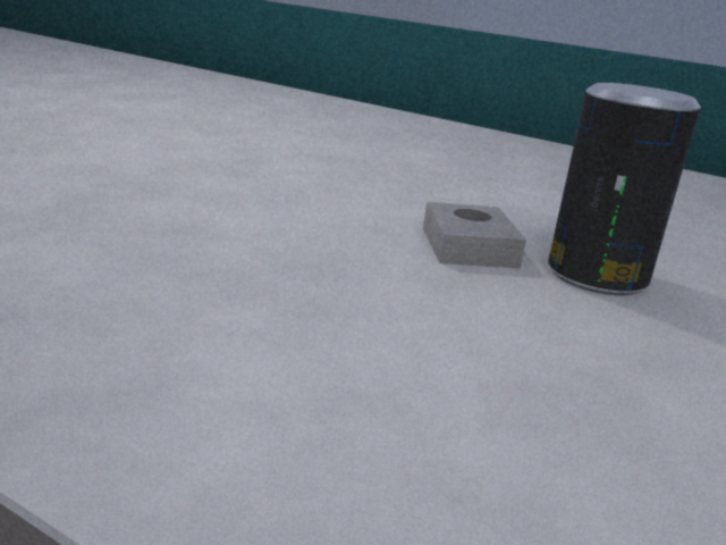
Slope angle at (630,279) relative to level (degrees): 90
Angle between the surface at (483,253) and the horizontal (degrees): 90
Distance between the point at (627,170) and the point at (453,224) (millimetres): 117
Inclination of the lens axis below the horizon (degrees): 23
